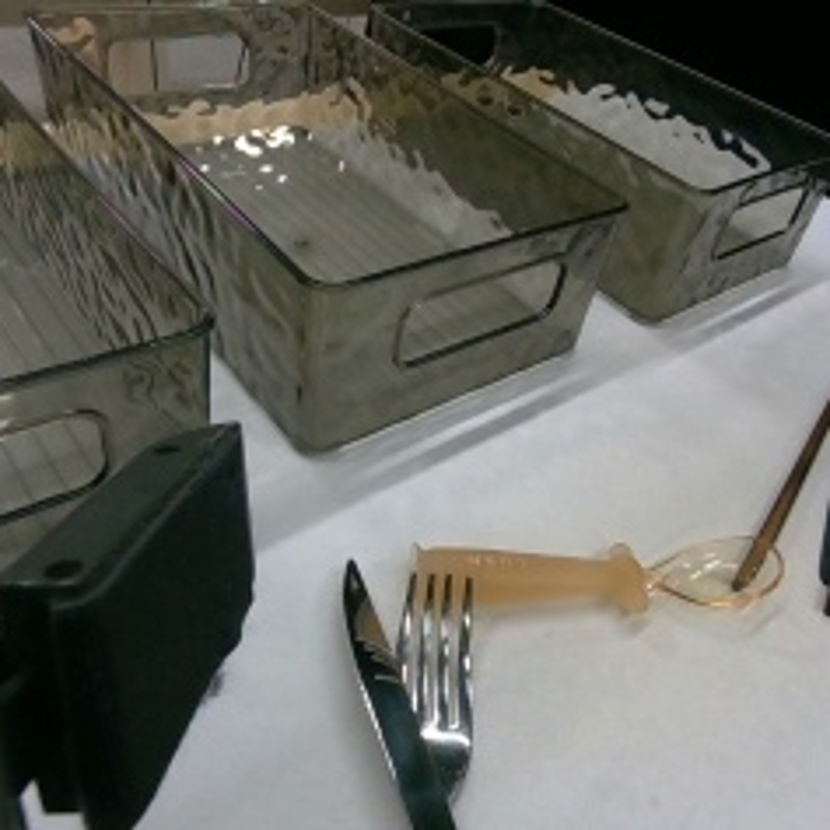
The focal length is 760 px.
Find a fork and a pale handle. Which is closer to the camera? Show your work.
Fork: pixel (432, 653), depth ≈ 23.0 cm
Pale handle: pixel (520, 576), depth ≈ 25.5 cm
Comparison: 23.0 < 25.5
Closer: fork
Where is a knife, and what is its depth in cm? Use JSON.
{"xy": [411, 765], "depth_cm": 19.7}
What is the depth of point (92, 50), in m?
0.384
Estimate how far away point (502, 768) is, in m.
0.209
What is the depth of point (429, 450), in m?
0.296
